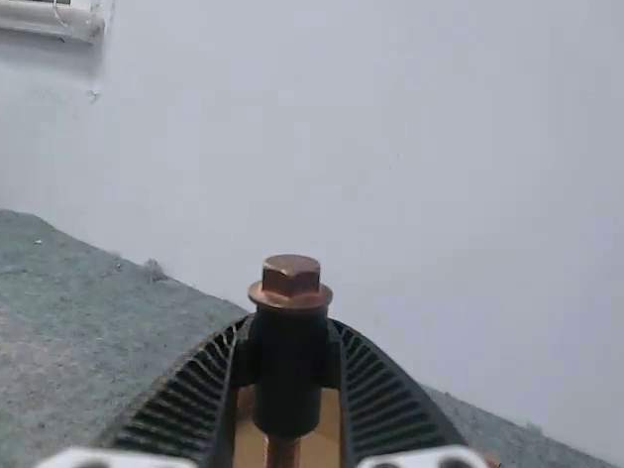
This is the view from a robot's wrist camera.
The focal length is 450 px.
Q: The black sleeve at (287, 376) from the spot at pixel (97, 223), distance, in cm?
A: Approximately 49.8 centimeters.
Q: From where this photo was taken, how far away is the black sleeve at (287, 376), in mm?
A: Approximately 115 millimeters.
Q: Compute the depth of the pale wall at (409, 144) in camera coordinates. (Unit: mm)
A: Approximately 377 millimeters.
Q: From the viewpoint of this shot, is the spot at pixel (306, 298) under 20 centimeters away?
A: Yes.
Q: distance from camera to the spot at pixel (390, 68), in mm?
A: Approximately 380 millimeters.
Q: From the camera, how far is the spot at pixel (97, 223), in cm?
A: Approximately 54.2 centimeters.
